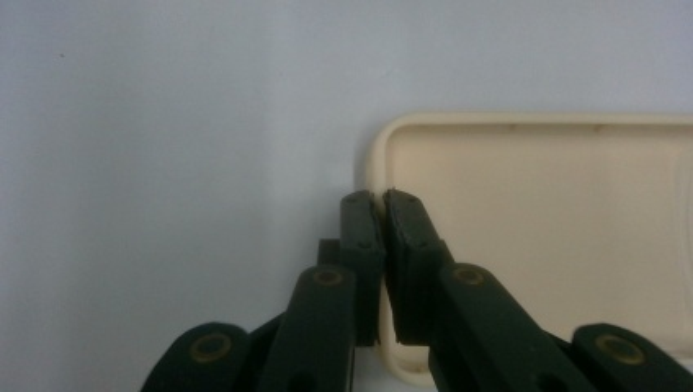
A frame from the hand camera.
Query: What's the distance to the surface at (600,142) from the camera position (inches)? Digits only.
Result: 5.0
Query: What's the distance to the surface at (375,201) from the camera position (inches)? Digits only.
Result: 3.9
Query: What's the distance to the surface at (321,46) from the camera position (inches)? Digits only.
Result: 4.6
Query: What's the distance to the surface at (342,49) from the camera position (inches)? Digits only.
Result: 4.7
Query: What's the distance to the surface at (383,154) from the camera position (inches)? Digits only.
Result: 4.5
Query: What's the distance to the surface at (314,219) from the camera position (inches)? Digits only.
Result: 4.4
